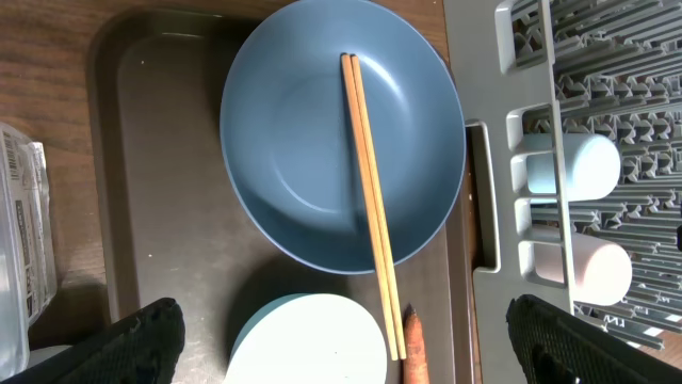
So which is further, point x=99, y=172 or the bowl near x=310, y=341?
The bowl near x=310, y=341.
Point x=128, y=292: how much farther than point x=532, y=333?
14.3 centimetres.
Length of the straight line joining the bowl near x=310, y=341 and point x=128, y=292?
13.5 centimetres.
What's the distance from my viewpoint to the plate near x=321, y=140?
28.9 centimetres.
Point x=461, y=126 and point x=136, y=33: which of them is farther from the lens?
Point x=461, y=126.
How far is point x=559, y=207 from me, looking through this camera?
28.3 centimetres.
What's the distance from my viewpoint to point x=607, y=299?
30.3 centimetres.
